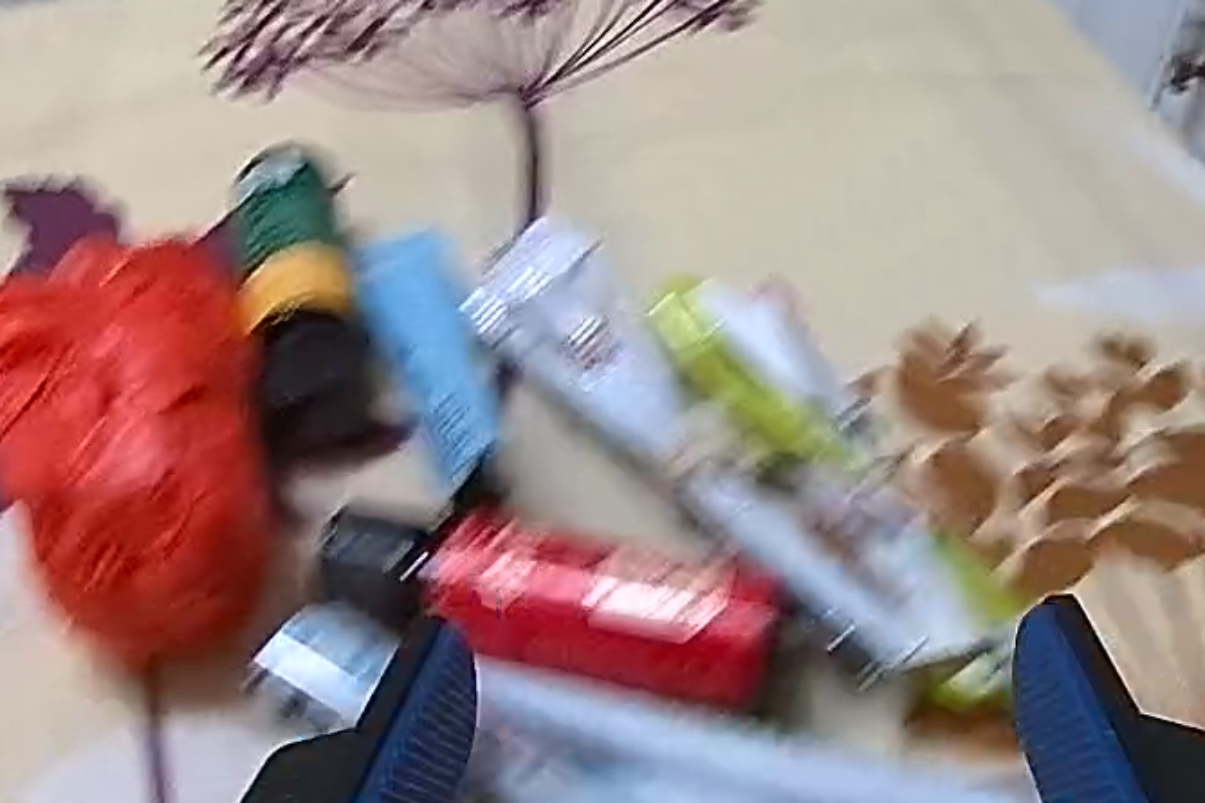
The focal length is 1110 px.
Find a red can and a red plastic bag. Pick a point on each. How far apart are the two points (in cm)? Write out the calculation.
Red can: pixel (581, 609), depth: about 15.0 cm
Red plastic bag: pixel (100, 372), depth: about 14.3 cm
Difference in the image plane: about 7.9 cm
Depth difference = 15.0 - 14.3 = 0.7 cm
Distance = sqrt(difference in the image plane^2 + depth difference^2) = sqrt(7.9^2 + 0.7^2) = 7.9 cm
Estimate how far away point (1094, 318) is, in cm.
23.6
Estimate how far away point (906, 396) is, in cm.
21.5
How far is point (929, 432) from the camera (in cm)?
21.0
